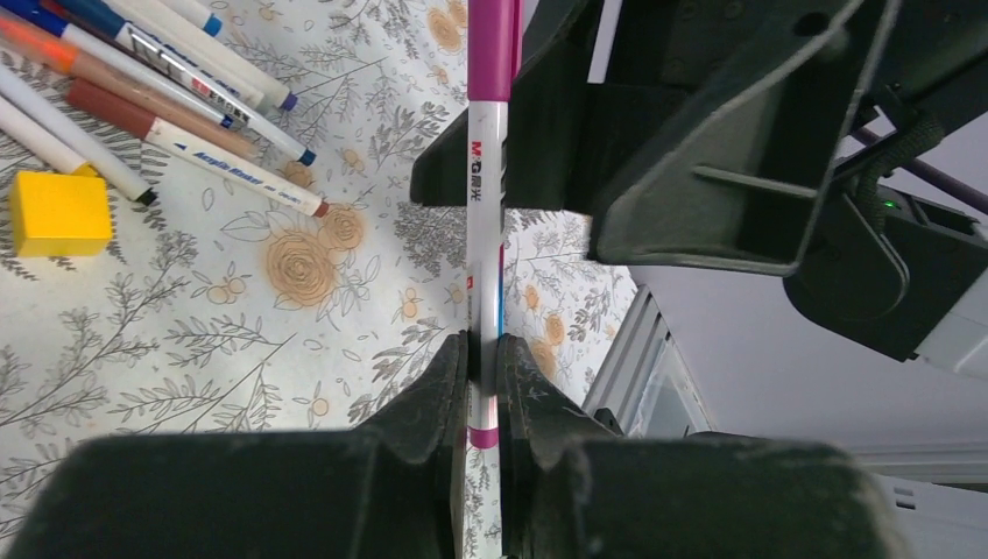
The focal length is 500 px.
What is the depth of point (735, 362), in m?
0.635
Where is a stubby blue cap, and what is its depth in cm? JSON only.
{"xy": [214, 23], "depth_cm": 26.7}
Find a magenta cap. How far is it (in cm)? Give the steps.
Pixel: (502, 40)
Edges: (468, 50), (520, 50)
Size in pixels = 520 - 468 = 52 px
Real size ≈ 1.3 cm
Depth = focal length × real size / size in pixels = 500 × 1.3 / 52 = 12.5 cm
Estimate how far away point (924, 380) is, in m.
0.541
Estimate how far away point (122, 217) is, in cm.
22.0
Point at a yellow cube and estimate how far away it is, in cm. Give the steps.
Pixel: (60, 204)
Edges: (61, 175), (61, 255)
Size in pixels = 255 - 175 = 80 px
Real size ≈ 3.1 cm
Depth = focal length × real size / size in pixels = 500 × 3.1 / 80 = 19.4 cm
